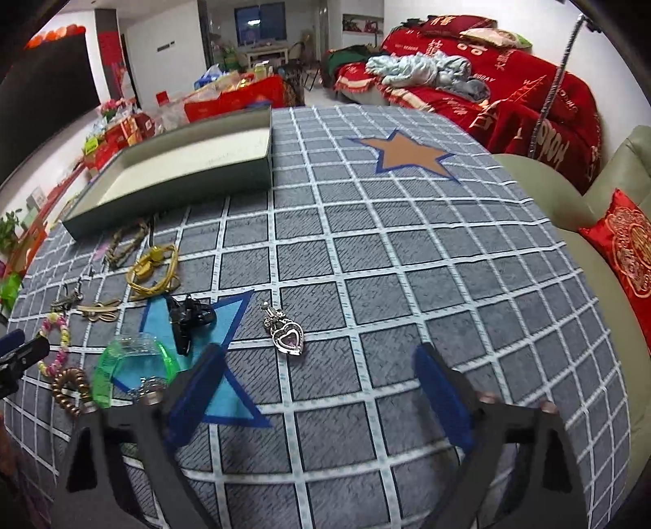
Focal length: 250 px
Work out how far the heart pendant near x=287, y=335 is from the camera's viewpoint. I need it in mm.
Approximately 139 millimeters
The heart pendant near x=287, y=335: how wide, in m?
Approximately 0.017 meters
